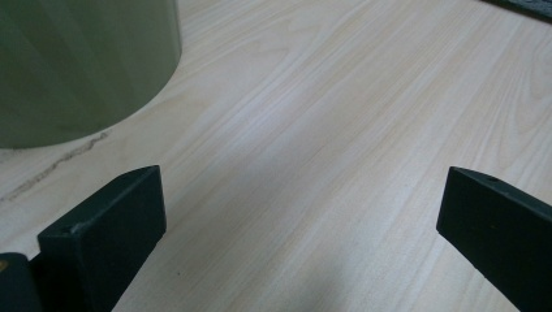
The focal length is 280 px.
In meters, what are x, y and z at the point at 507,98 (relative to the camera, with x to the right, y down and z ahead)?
(0.174, -0.043, 0.209)

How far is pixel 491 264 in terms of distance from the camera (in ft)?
0.229

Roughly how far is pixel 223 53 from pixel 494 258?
194 millimetres

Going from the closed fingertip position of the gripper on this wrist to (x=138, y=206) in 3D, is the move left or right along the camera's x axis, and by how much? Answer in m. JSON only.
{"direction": "left", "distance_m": 0.045}

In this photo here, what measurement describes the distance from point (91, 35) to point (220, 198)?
96 millimetres

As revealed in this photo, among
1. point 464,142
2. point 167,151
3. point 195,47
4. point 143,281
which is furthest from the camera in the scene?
point 195,47

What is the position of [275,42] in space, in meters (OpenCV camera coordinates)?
(0.001, -0.088, 0.218)

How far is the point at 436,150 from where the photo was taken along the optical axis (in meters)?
0.179

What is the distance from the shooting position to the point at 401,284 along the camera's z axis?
137 mm

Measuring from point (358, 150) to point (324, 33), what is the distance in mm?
111

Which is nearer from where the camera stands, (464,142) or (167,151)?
(167,151)

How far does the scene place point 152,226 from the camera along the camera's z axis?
0.078 metres

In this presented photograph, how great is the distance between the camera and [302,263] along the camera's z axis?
13.9 centimetres

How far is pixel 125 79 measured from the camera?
0.501 feet

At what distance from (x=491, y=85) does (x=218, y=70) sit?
207 mm

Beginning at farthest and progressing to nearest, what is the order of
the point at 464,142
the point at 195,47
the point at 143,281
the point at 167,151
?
1. the point at 195,47
2. the point at 464,142
3. the point at 167,151
4. the point at 143,281

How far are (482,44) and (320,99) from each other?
0.164 metres

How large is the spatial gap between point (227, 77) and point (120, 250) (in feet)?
0.496

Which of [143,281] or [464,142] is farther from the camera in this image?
[464,142]

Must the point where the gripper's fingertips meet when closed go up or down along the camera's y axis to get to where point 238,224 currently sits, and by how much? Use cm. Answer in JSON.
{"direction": "down", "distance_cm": 2.9}

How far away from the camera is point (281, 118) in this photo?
18.1cm

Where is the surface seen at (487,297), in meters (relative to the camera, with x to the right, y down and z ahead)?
(0.104, 0.070, 0.137)

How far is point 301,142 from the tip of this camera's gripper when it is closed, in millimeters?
63

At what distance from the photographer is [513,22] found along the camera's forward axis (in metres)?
0.259

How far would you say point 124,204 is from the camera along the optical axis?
66 mm

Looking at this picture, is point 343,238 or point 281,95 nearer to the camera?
point 343,238

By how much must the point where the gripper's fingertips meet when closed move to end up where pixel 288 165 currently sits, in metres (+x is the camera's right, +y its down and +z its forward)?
(-0.003, -0.001, 0.052)
